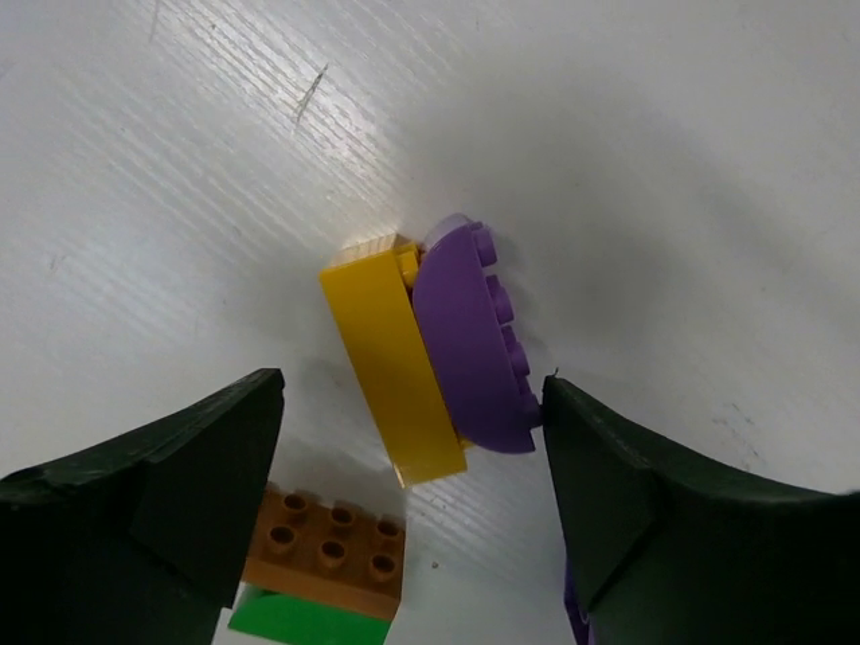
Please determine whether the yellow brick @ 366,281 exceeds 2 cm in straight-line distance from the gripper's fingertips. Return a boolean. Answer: True
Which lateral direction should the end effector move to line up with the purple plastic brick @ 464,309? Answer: right
